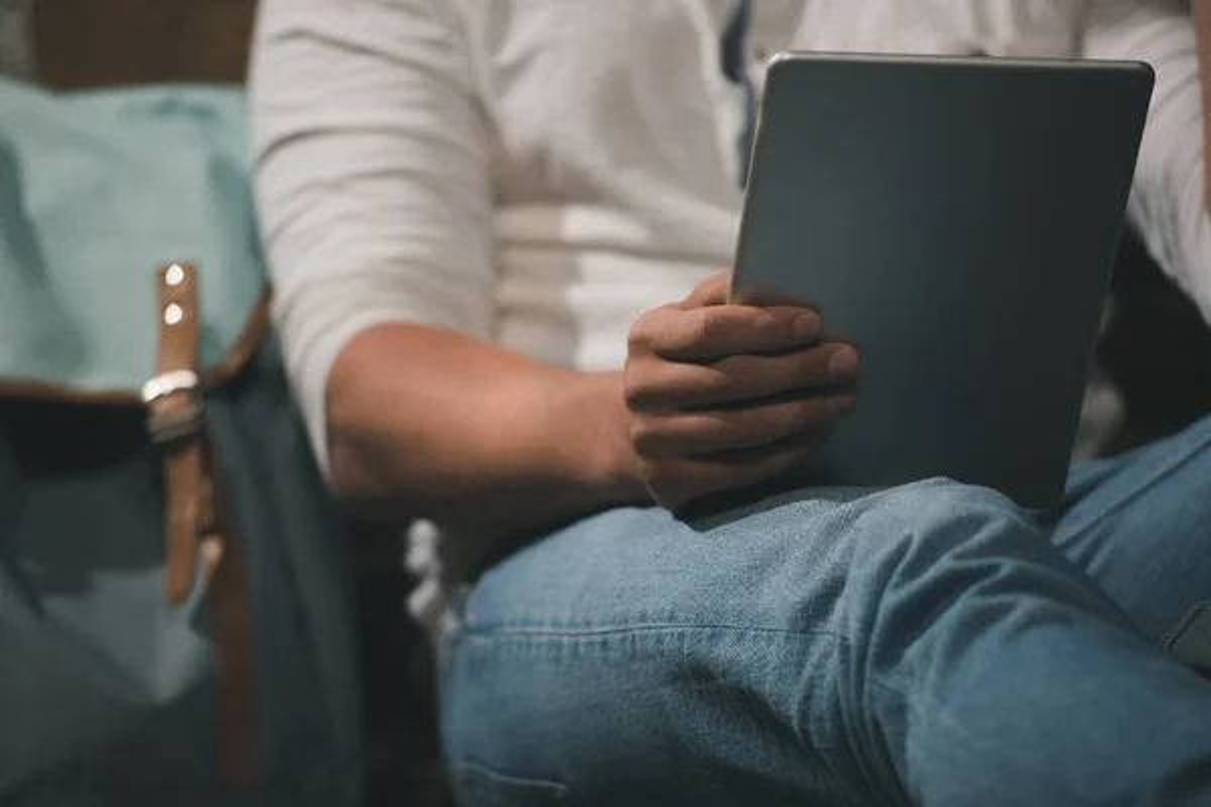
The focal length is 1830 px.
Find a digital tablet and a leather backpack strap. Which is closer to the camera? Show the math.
Digital tablet: pixel (945, 251), depth ~ 94.1 cm
Leather backpack strap: pixel (200, 523), depth ~ 115.4 cm
Depths: 94.1 < 115.4
Closer: digital tablet
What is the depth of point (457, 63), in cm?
118.9
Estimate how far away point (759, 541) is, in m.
0.927
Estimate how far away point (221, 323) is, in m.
1.199
